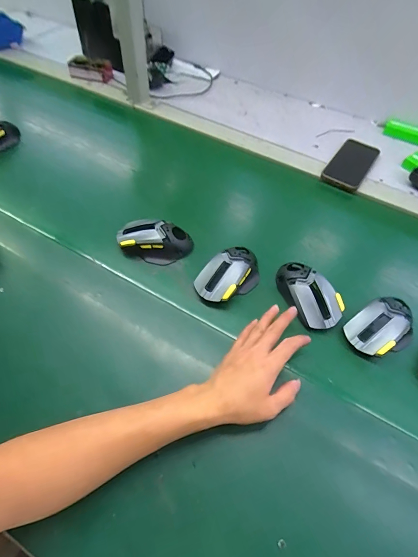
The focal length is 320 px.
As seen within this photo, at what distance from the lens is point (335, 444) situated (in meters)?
0.377

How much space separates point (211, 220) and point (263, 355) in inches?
28.37

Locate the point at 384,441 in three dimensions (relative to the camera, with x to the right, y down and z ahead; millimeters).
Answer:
(210, 195, 386)

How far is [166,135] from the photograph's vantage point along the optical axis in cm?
76.7

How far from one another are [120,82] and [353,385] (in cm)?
81.9

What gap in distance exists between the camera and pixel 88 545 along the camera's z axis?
0.318 metres

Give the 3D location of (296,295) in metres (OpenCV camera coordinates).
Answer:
(0.126, 0.024, 0.462)

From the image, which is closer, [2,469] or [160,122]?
[2,469]

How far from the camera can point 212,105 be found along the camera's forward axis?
75.7cm

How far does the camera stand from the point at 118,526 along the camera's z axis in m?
0.328

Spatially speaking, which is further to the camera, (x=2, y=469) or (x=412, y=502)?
(x=412, y=502)

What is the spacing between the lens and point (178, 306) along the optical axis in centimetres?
48.3

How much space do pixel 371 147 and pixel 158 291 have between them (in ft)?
1.815

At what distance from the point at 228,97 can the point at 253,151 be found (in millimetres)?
202

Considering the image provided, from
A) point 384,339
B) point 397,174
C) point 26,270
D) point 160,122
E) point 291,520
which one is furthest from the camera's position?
point 160,122

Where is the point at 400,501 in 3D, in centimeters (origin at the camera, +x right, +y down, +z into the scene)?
(20.6, 24.1, 34.8)

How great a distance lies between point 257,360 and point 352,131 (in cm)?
61.8

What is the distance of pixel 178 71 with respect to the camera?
0.838 meters

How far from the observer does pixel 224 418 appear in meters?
0.347

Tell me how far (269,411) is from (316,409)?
7.8 centimetres

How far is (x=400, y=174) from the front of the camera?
2.146 ft

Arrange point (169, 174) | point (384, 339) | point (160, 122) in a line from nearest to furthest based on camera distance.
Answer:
point (384, 339), point (160, 122), point (169, 174)
